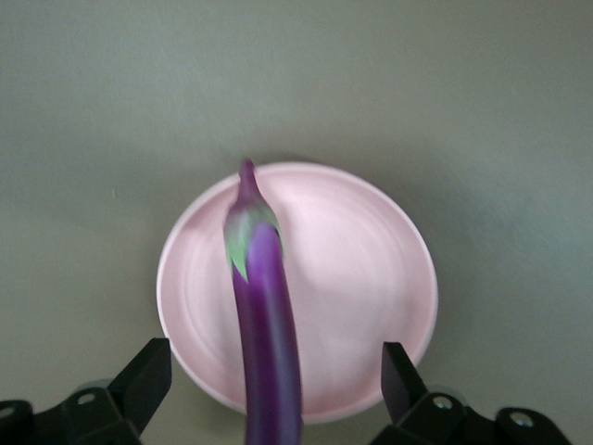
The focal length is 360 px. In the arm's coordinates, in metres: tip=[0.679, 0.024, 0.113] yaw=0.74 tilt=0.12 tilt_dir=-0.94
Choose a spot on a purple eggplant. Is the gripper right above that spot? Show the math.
Purple eggplant: at (252, 234)
Going straight down, the gripper lands at: (284, 305)
Error right in the image: about -0.018 m
Error up in the image: about 0.045 m
Image right, in the arm's axes = (cos(yaw), sin(yaw)) = (cos(0.74), sin(0.74)) = (0.738, 0.674)
Image up, in the arm's axes = (-sin(yaw), cos(yaw)) = (-0.674, 0.738)
Move = error right * image right + error up * image up = -0.018 * (0.738, 0.674) + 0.045 * (-0.674, 0.738) = (-0.044, 0.021) m
Goal = tip + move = (0.679, 0.024) + (-0.044, 0.021) = (0.635, 0.045) m
Length of the move = sqrt((-0.044)^2 + 0.021^2) = 0.049 m
Lined up (within 0.02 m)? 0.049 >= 0.02, so no
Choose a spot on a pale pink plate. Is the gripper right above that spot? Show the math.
Pale pink plate: at (361, 277)
Going straight down, the gripper lands at: (284, 305)
Error right in the image: about 0.055 m
Error up in the image: about 0.001 m
Image right, in the arm's axes = (cos(yaw), sin(yaw)) = (cos(0.74), sin(0.74)) = (0.738, 0.674)
Image up, in the arm's axes = (-sin(yaw), cos(yaw)) = (-0.674, 0.738)
Move = error right * image right + error up * image up = 0.055 * (0.738, 0.674) + 0.001 * (-0.674, 0.738) = (0.040, 0.038) m
Goal = tip + move = (0.679, 0.024) + (0.040, 0.038) = (0.719, 0.062) m
Length of the move = sqrt(0.040^2 + 0.038^2) = 0.055 m
Lined up (within 0.02 m)? 0.055 >= 0.02, so no
